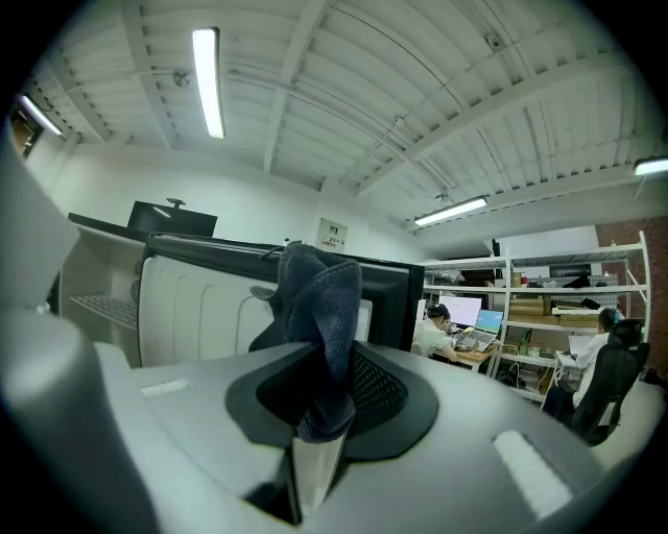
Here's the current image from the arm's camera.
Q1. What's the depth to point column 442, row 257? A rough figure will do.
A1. about 3.9 m

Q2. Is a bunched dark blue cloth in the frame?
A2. yes

